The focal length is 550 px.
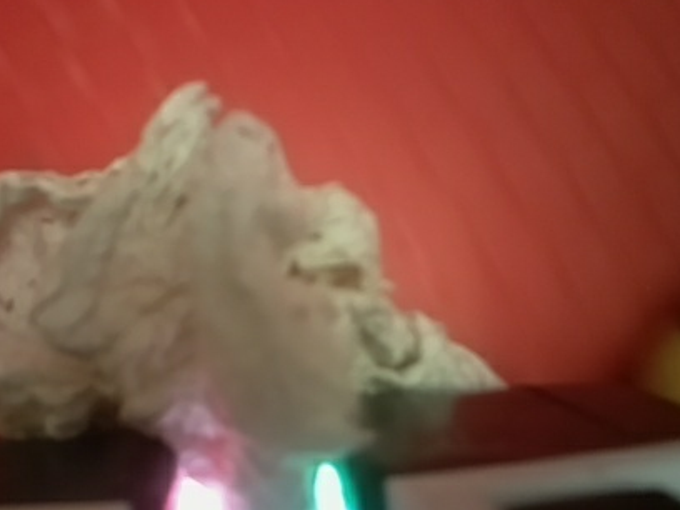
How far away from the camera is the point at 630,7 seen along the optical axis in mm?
95

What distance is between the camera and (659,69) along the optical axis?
94 mm

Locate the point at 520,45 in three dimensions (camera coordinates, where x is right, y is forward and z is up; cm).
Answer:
(2.9, 9.1, 3.3)

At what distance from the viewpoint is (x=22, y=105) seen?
0.252 ft

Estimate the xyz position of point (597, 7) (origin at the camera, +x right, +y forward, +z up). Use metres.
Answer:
(0.042, 0.094, 0.040)

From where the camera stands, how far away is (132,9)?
81mm

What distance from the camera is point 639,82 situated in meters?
0.093

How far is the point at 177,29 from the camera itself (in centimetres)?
8.2

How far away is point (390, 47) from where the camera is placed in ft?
0.286

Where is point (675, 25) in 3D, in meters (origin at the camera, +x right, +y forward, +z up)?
(0.056, 0.096, 0.038)

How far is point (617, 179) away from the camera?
0.299 feet

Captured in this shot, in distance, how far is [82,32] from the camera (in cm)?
7.9

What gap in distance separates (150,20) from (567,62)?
0.215 ft
